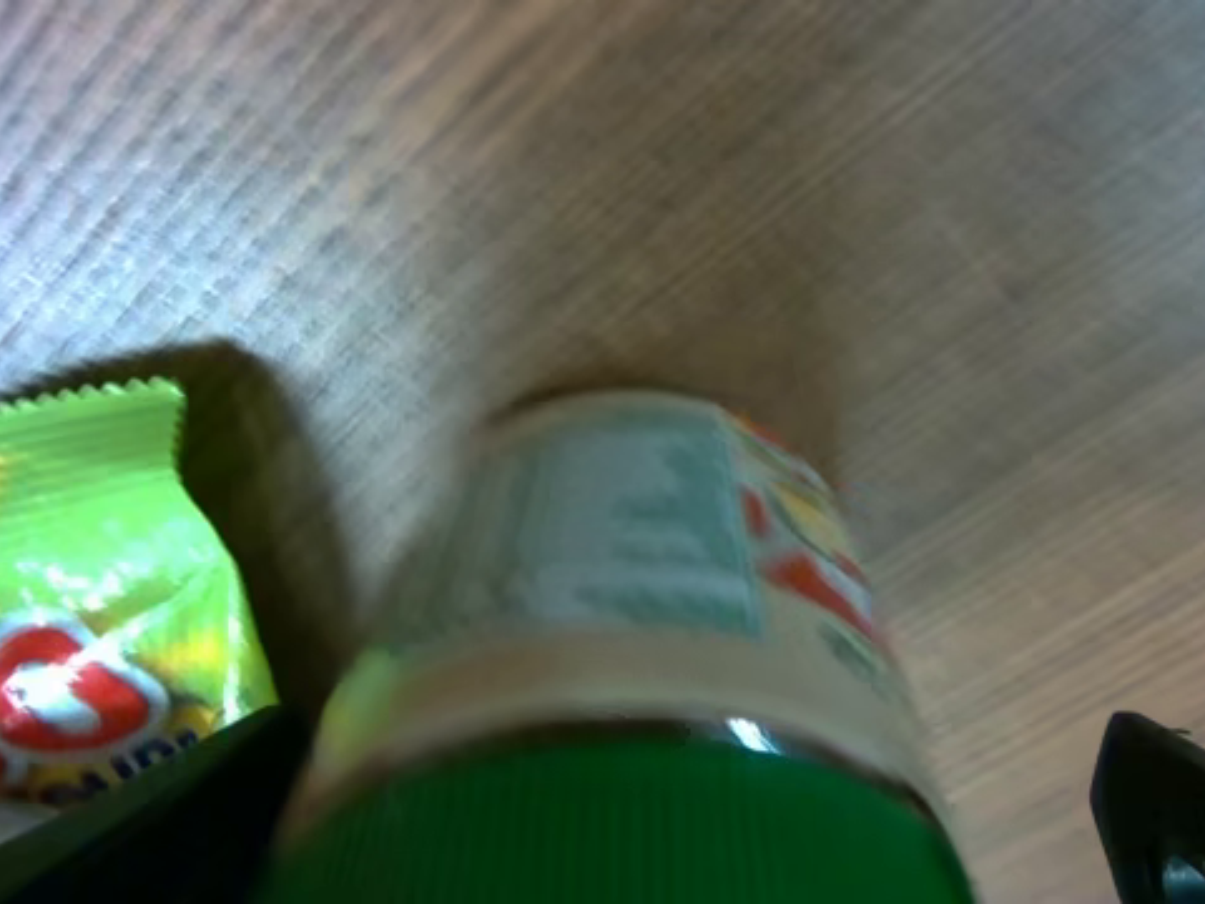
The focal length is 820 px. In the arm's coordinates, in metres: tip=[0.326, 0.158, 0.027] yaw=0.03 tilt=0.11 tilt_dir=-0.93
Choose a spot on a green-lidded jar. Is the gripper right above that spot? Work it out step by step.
Green-lidded jar: at (618, 731)
Spot straight below the gripper: (688, 542)
Offset right in the image ≈ -0.007 m
Offset up in the image ≈ 0.030 m, ignoring height (the point only appears below the landing spot because of the viewpoint)
Image right, in the arm's axes = (cos(yaw), sin(yaw)) = (cos(0.03), sin(0.03)) = (1.000, 0.030)
Image up, in the arm's axes = (-sin(yaw), cos(yaw)) = (-0.030, 1.000)
Move = offset right × image right + offset up × image up = -0.007 × (1.000, 0.030) + 0.030 × (-0.030, 1.000) = (-0.008, 0.030) m
Goal = tip + move = (0.326, 0.158) + (-0.008, 0.030) = (0.318, 0.188) m
Distance to move = √((-0.008)² + 0.030²) = 0.031 m
Lined up (within 0.02 m)? 0.031 ≥ 0.02, so no
